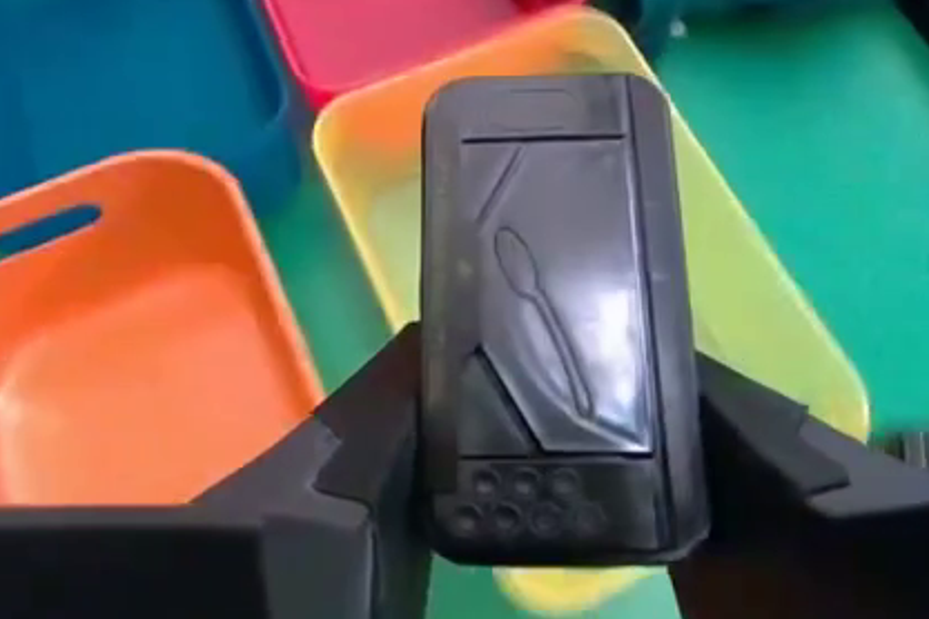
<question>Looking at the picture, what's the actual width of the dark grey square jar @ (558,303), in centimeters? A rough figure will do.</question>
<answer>3 cm</answer>
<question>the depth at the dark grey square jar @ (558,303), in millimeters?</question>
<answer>81 mm</answer>
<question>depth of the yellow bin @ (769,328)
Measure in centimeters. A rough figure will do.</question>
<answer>26 cm</answer>
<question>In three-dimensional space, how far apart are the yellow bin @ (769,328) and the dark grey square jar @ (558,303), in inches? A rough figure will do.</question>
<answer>8 in</answer>
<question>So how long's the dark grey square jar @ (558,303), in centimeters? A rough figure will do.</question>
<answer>6 cm</answer>
